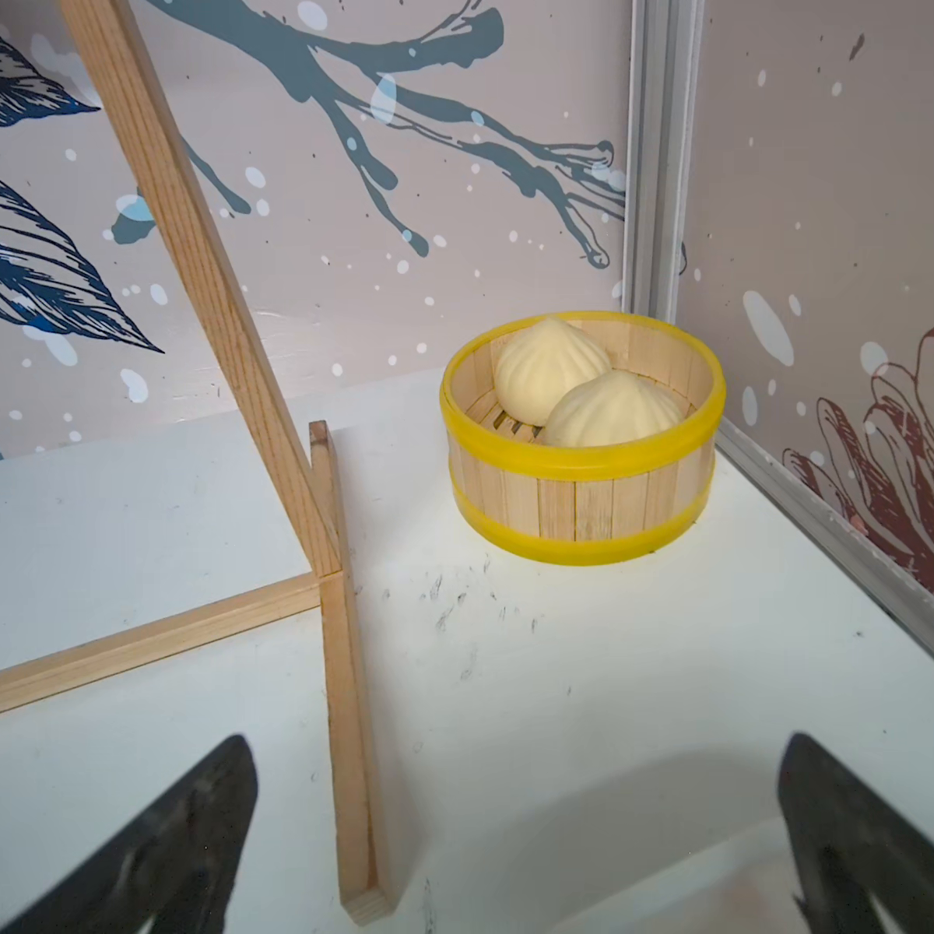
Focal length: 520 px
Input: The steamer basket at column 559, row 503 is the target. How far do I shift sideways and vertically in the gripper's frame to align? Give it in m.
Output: right: 0.021 meters, then down: 0.044 meters
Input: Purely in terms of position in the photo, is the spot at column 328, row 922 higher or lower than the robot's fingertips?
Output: lower
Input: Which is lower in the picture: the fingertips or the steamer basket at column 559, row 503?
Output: the fingertips
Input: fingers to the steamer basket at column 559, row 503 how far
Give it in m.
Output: about 0.167 meters
